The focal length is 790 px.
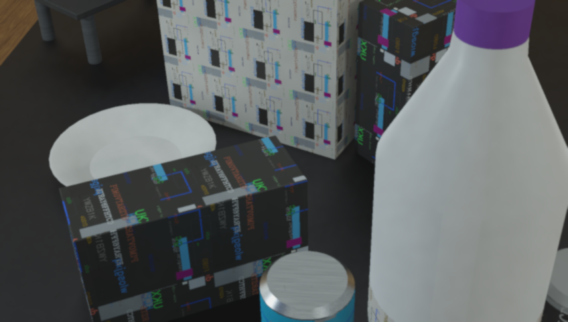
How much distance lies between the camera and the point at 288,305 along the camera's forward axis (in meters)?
0.422

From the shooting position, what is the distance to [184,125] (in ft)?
2.581

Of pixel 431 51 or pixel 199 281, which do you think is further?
pixel 431 51

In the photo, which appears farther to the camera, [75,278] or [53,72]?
[53,72]

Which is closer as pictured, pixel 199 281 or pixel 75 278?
pixel 199 281

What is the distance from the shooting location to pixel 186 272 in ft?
1.882

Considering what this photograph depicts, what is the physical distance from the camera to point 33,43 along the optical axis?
972 millimetres

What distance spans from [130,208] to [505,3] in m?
0.321

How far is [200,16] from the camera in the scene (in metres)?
0.748

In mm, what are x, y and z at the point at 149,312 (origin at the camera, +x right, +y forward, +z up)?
(-99, 582, -112)

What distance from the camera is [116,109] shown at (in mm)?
803

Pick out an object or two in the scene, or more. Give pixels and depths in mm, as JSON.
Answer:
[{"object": "box", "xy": [185, 231], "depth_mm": 552}, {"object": "plate", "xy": [128, 141], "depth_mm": 784}]

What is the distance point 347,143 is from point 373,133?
0.049 meters

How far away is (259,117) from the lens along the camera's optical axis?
77.8 cm

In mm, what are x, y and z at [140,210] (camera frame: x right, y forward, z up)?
(-99, 545, -34)

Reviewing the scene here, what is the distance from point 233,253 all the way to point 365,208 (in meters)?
0.161

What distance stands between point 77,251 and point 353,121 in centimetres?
33.4

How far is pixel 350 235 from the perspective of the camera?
668 mm
